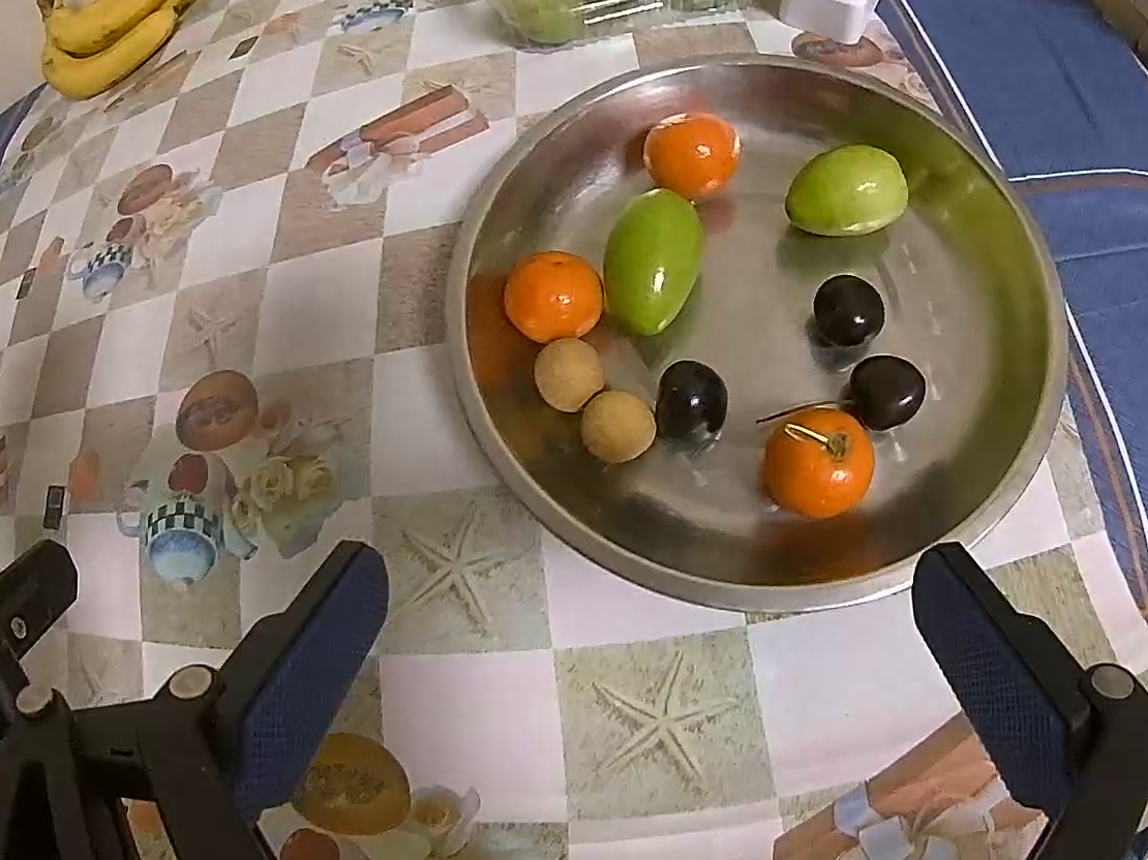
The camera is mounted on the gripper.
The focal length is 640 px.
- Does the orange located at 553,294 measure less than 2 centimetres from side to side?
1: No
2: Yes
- 1
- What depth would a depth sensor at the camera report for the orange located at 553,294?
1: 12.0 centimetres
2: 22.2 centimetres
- 2
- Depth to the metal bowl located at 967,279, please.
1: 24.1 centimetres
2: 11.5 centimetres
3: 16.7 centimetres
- 1
